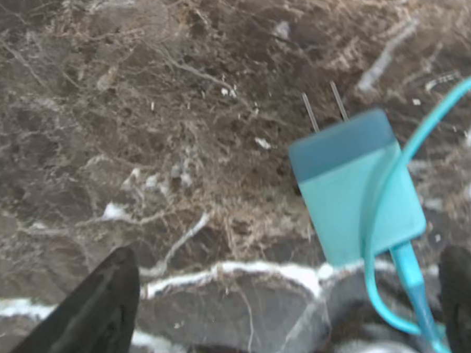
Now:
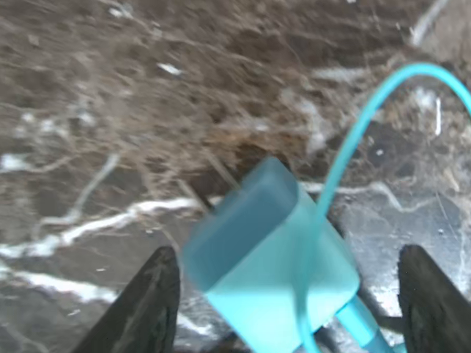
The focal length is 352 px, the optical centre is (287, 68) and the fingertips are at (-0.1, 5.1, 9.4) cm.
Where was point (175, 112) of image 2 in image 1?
[263, 181]
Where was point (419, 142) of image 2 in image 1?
out of view
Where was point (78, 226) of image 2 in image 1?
[163, 279]
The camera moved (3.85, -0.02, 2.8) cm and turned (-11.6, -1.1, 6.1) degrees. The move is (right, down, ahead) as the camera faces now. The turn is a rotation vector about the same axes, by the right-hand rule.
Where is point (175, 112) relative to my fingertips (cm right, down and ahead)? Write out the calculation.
In image 1: (263, 181)
Lens distortion: small
Corrected for the turn = (263, 181) rotated by (11.6, 1.1, -6.1) degrees = (279, 108)
Parallax in x = 279 - 175 = 104 px
Pixels from centre = 279 - 287 = -8 px
Depth = (focal length * move right - pixels from centre * move ahead) / parallax = (352 * 3.85 - (-8) * 2.8) / 104 = (1355.2 - (-22.4)) / 104 = 1377.6 / 104 = 13.2 cm
Right of the camera = (x - centre x) * depth / focal length = (175 - 287) * 13.2 / 352 = -4.2 cm
Down from the camera = (y - centre y) * depth / focal length = (112 - 68) * 13.2 / 352 = 1.6 cm
Offset = (right, down, depth) - fingertips = (-4.2, 1.6, 13.2) - (-0.1, 5.1, 9.4) = (-4.1, -3.5, 3.8) cm
Would closing now pinch that exact spot? no
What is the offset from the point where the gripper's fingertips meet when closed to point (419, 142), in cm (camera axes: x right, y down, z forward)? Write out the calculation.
In image 1: out of view, so can't triangulate
Estimated depth ~ 13.3 cm
Right of the camera ~ 5.0 cm
Down from the camera ~ 2.6 cm
Offset = (right, down, depth) - fingertips = (5.0, 2.6, 13.3) - (-0.1, 5.1, 9.4) = (5.1, -2.5, 3.9) cm
Would closing now pinch that exact spot? no
